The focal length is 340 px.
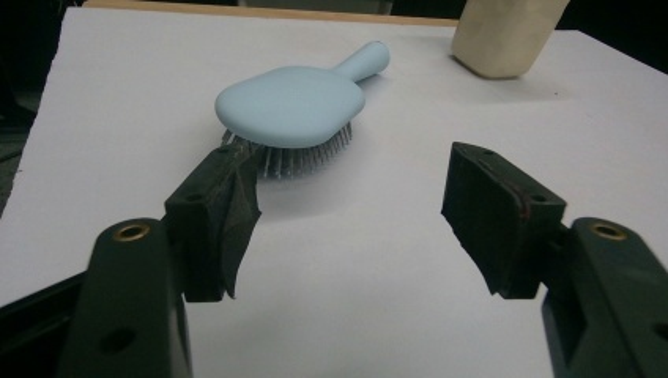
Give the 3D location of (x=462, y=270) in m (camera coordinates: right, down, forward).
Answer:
(0.070, 0.044, 0.185)

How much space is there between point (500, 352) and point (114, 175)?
21.6cm

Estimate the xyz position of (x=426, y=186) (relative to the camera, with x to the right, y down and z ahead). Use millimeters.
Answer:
(63, -1, 230)

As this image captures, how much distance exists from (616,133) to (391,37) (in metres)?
0.275

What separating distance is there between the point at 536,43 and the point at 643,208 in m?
0.212

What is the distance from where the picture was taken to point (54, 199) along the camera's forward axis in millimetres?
169

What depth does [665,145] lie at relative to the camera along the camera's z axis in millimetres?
347

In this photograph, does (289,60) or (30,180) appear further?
(289,60)

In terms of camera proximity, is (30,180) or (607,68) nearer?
(30,180)

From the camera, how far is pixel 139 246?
0.068 meters

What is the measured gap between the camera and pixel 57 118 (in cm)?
21.4

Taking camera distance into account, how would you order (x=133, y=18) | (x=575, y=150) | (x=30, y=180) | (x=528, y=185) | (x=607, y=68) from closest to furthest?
(x=528, y=185) < (x=30, y=180) < (x=575, y=150) < (x=133, y=18) < (x=607, y=68)

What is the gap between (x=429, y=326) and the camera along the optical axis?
0.157 meters

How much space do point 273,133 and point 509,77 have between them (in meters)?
0.351

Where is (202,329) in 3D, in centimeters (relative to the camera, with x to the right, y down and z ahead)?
(-5.3, 5.7, 13.7)

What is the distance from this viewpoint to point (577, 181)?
269 millimetres

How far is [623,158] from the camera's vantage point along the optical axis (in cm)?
31.2

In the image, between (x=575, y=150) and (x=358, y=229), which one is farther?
(x=575, y=150)

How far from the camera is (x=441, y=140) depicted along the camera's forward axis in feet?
0.907

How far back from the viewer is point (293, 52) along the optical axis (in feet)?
1.156

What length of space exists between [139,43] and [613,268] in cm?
36.4

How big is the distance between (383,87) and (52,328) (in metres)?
0.312

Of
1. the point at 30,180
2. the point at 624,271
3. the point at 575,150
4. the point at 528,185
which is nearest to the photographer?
the point at 624,271
